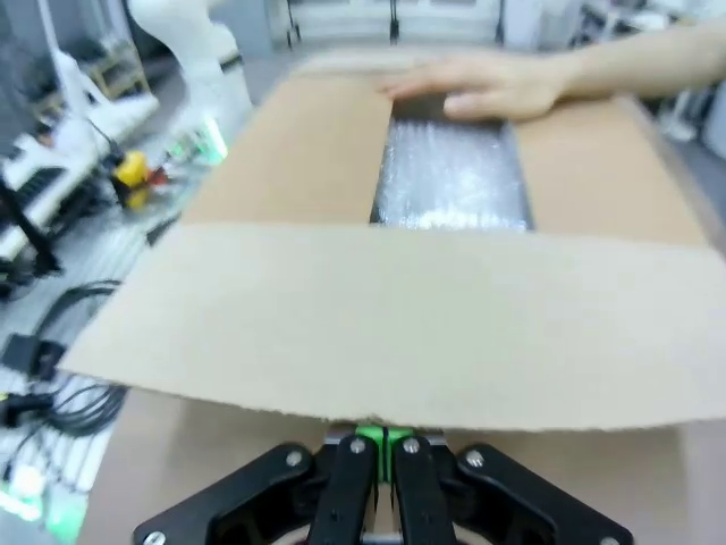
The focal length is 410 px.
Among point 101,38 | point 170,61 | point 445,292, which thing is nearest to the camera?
point 445,292

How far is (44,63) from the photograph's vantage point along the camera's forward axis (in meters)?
1.952

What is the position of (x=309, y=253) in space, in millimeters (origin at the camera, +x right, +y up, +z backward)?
(-27, 14, -204)

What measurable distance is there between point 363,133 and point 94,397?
44.5 centimetres

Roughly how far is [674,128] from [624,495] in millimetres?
3157

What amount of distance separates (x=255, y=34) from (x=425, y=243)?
391.3 cm

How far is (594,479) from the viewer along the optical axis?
212 mm

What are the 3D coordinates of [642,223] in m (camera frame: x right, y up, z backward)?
(0.183, 0.039, -0.225)

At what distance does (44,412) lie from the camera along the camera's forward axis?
1.316 feet

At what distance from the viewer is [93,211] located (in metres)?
0.656

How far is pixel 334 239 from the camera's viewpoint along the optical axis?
8.29 inches

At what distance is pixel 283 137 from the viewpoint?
302 millimetres

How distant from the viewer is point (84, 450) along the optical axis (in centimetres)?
38.8

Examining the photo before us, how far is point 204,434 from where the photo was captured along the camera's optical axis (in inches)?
10.04

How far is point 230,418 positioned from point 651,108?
3.246 meters

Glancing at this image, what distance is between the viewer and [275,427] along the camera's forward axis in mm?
258

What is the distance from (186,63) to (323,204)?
0.577 meters

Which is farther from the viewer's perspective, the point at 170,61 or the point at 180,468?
the point at 170,61

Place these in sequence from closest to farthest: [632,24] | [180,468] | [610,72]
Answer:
1. [180,468]
2. [610,72]
3. [632,24]

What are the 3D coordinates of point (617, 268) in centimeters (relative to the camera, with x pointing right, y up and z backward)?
(12.6, 0.7, -17.7)

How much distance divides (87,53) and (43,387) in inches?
127.95

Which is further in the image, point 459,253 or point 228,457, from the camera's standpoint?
point 228,457

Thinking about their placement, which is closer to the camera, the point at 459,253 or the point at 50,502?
the point at 459,253
